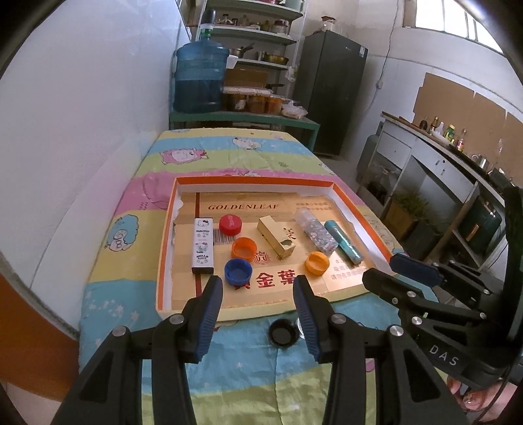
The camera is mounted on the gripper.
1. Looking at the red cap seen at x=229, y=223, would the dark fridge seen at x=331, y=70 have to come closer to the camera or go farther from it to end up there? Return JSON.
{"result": "closer"}
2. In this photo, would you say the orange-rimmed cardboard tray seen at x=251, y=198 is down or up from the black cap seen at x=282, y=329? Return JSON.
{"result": "up"}
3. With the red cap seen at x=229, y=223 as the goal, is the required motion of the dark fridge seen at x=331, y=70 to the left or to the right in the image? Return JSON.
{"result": "left"}
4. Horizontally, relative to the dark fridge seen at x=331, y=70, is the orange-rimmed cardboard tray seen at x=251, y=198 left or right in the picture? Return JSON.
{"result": "left"}
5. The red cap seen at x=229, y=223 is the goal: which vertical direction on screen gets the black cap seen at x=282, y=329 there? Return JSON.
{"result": "up"}
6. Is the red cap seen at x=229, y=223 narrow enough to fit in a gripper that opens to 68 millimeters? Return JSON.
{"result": true}
